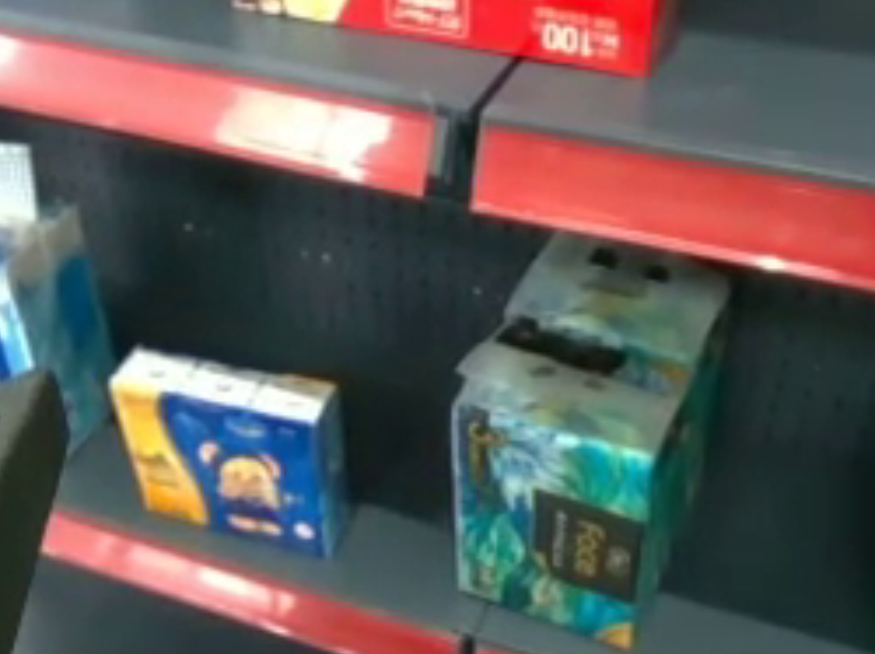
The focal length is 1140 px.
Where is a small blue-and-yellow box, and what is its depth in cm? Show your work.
Position in the image: (225, 449)
Endpoints: (124, 433), (341, 472)
Size in pixels = sqrt((341 - 124)^2 + (472 - 433)^2) = 220 px
True size ≈ 16.0 cm
Distance from the camera = focal length * true size / size in pixels = 1140 * 16.0 / 220 = 82.9 cm
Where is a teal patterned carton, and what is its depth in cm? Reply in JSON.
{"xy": [586, 477], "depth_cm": 69.9}
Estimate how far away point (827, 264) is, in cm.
49.7
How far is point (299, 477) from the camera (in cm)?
79.8
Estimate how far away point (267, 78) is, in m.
0.563
